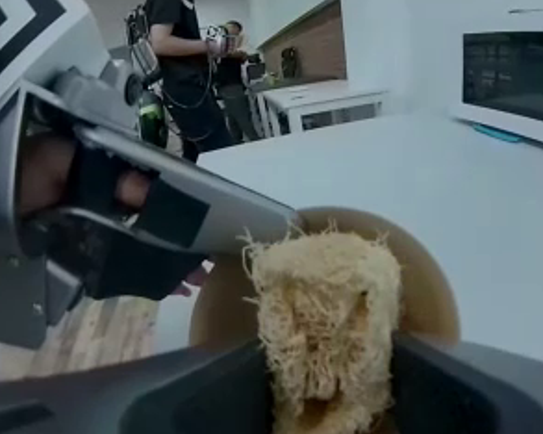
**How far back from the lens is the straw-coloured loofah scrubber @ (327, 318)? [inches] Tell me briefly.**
The straw-coloured loofah scrubber @ (327, 318) appears at a camera distance of 3.6 in.

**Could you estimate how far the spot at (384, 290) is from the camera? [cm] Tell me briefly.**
The spot at (384, 290) sits 9.0 cm from the camera.

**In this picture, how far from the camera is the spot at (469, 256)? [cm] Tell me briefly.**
The distance between the lens and the spot at (469, 256) is 21.4 cm.

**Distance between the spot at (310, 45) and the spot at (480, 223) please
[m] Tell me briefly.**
The real-world distance between the spot at (310, 45) and the spot at (480, 223) is approximately 3.110 m.

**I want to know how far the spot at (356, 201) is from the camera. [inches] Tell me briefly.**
The spot at (356, 201) sits 13.7 in from the camera.

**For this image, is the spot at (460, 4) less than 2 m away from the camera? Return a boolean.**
True

